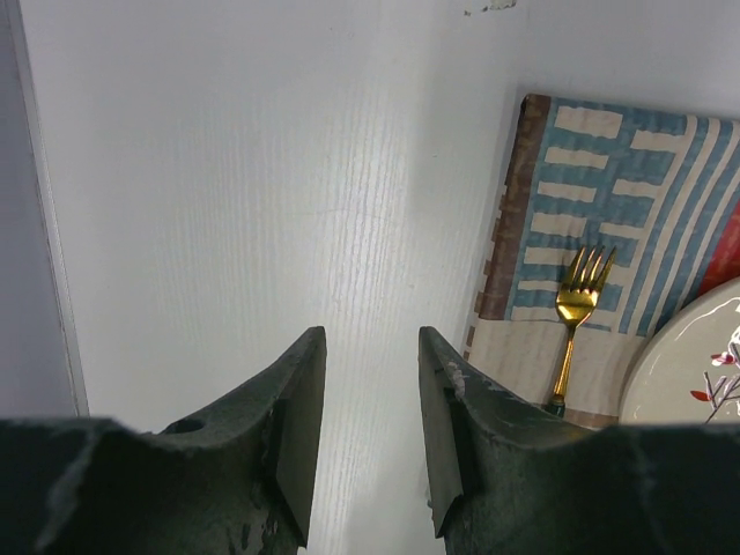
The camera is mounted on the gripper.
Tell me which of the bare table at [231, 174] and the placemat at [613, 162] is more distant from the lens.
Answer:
bare table
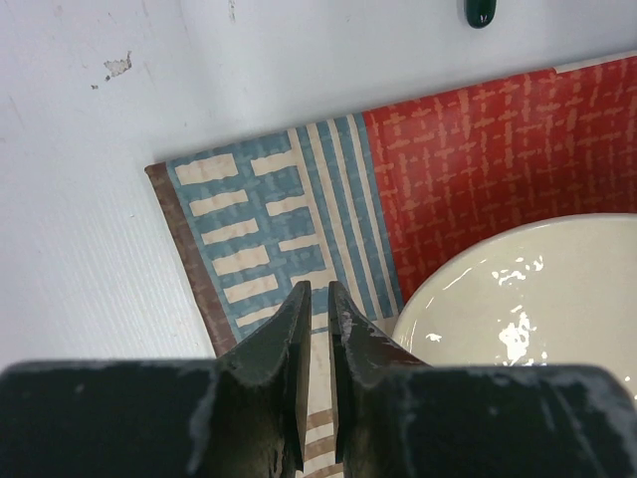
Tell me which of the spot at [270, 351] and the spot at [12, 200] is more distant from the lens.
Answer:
spot at [12, 200]
